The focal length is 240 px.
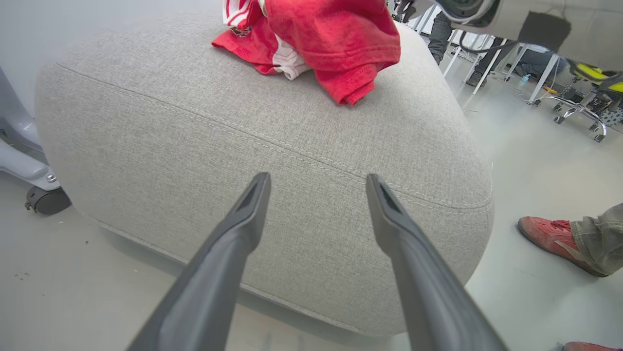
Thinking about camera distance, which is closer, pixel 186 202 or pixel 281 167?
pixel 281 167

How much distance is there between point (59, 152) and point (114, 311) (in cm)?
25.3

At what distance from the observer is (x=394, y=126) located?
0.238 m

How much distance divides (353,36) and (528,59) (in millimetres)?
3511

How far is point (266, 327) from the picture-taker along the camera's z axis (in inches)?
15.20

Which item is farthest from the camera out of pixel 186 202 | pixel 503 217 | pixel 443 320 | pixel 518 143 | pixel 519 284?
pixel 518 143

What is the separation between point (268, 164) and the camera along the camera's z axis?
20.8cm

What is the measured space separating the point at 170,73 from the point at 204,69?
0.107ft

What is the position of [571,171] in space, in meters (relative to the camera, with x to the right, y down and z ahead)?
(1.347, 0.019, 1.173)

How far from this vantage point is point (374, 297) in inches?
9.55

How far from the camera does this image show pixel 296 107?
8.99 inches

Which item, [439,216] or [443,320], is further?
[439,216]

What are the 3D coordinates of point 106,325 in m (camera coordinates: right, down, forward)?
(-0.303, 0.232, 0.332)

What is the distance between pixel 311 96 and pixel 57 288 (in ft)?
1.600

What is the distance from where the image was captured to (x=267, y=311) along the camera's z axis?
40.3 cm

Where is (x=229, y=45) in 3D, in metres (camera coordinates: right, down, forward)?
(-0.090, -0.134, 0.258)

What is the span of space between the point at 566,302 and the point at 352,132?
2.622 ft

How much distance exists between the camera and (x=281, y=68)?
0.243 m

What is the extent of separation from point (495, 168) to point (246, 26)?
1125 millimetres

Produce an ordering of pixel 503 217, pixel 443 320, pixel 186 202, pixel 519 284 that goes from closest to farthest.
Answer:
1. pixel 443 320
2. pixel 186 202
3. pixel 519 284
4. pixel 503 217

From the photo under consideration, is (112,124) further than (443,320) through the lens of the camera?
Yes

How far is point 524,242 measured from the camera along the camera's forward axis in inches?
27.45

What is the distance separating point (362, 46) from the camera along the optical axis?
22.3 centimetres
